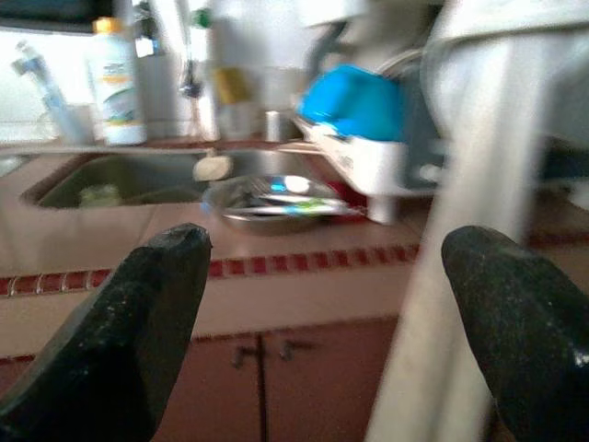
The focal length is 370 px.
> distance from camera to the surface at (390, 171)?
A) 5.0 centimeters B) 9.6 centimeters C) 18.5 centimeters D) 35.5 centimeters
D
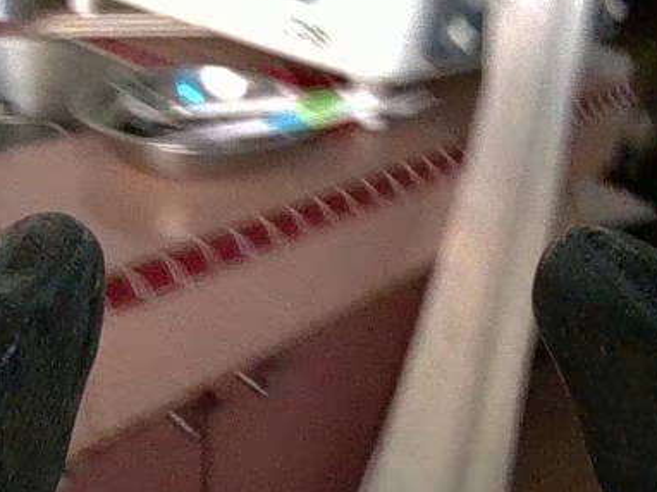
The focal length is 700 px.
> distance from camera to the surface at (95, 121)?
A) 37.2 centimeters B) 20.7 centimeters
A
